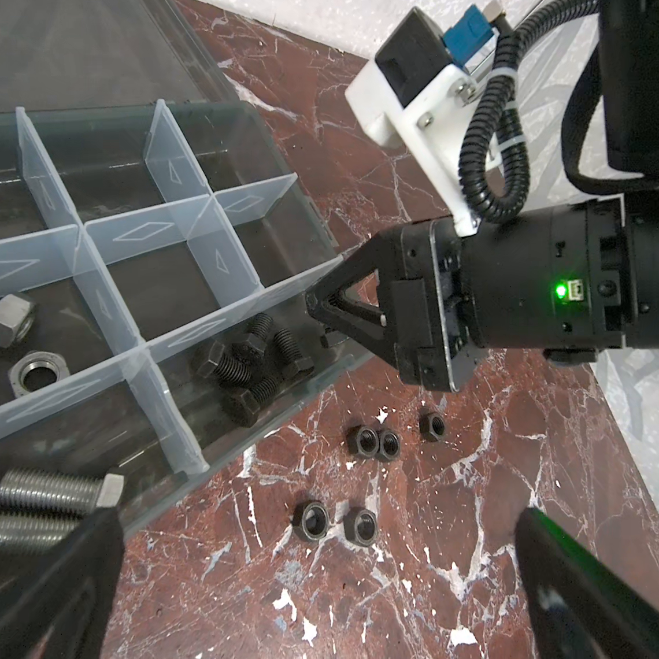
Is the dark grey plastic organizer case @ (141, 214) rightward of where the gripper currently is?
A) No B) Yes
A
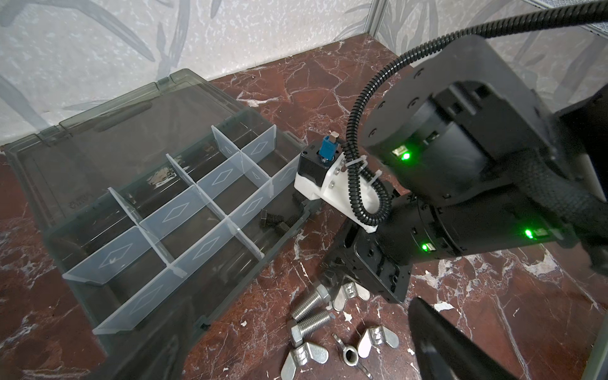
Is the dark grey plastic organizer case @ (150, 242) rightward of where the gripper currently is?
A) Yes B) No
B
